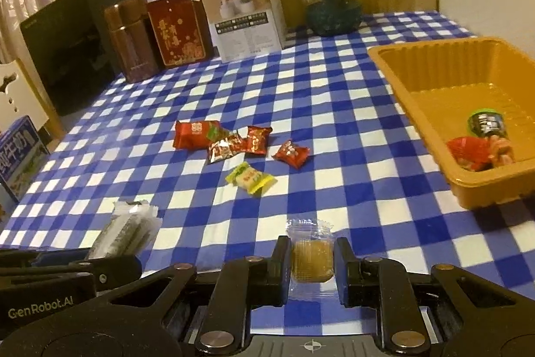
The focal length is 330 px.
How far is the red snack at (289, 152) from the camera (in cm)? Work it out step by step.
Real span ≈ 3.2 cm
Edge pixels: (279, 147), (305, 160)
Span in pixels = √((305 - 279)² + (160 - 147)²) = 29 px
Distance = focal length · real span / span in pixels = 330 · 3.2 / 29 = 36.4 cm
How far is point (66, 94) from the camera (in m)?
0.86
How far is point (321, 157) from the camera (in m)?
0.36
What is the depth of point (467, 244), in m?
0.24
